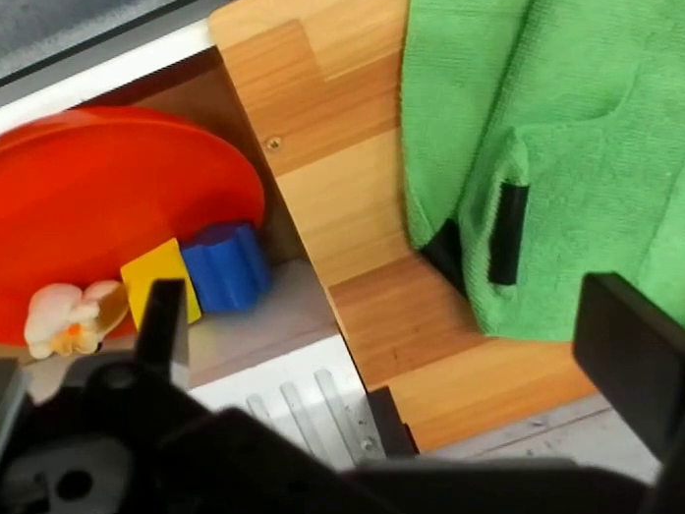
For this image, determine the depth of the spot at pixel (392,352). In mm, please. Roughly is fine. -> Roughly 358 mm
Next, the distance between the spot at pixel (65,199) and the red dish at (77,203). In mm, please. Roughly is fine. -> Roughly 8 mm
Taking 170 mm as the threshold, is the red dish at (77,203) beyond it from the camera? Return a boolean. -> True
Tell me the distance between the camera and the spot at pixel (596,93). In mm, please. Roughly is fine. -> Roughly 300 mm
Give me the depth of the spot at pixel (679,51). In mm, please. Roughly is fine. -> Roughly 298 mm
